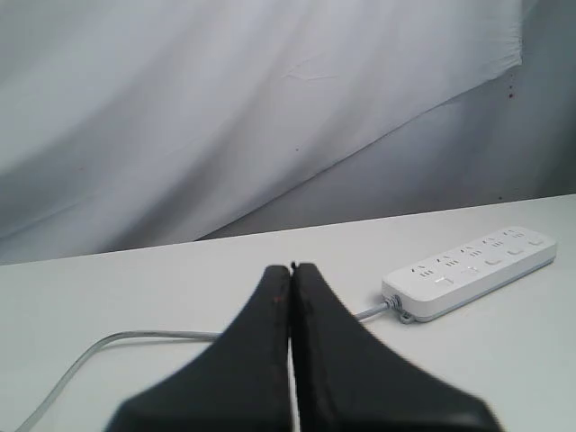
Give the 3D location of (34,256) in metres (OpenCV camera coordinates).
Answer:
(-0.548, 0.133, 0.973)

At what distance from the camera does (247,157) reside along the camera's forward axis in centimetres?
100.4

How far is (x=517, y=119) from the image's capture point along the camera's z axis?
113.4 cm

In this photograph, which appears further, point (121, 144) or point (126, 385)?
point (121, 144)

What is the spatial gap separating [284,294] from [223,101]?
2.955 ft

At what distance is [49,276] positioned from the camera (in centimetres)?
66.0

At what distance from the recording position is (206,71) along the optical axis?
93.5cm

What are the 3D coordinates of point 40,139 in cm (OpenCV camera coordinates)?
(-50.2, -11.4, 91.1)

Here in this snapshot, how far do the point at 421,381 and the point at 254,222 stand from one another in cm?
99.7

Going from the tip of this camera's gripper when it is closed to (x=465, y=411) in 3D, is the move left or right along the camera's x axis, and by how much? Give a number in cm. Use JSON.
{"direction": "right", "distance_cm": 1.9}

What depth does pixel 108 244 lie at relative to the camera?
39.01 inches

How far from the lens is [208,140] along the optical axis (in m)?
0.97

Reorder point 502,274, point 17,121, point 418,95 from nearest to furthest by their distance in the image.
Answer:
point 502,274 < point 17,121 < point 418,95

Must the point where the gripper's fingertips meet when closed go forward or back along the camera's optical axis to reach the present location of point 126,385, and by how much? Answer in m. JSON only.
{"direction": "forward", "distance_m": 0.303}

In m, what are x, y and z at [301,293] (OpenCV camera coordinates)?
(0.003, 0.021, 0.097)

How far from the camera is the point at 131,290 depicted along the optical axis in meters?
0.60

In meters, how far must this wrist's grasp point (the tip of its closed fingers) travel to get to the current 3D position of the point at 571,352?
0.41

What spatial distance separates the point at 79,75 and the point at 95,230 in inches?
12.94

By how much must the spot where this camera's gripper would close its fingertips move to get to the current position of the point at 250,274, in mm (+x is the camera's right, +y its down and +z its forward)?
(-51, 77, 495)

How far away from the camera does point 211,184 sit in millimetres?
1002

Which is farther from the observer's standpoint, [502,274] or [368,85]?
[368,85]

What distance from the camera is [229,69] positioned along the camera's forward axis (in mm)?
943

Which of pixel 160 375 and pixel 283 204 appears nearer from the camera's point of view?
pixel 160 375

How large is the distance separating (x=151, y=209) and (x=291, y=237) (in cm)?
40.3

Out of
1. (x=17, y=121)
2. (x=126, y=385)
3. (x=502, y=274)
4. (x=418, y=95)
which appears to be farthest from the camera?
(x=418, y=95)

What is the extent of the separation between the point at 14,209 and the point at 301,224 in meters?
0.62

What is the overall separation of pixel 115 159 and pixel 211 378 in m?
0.95
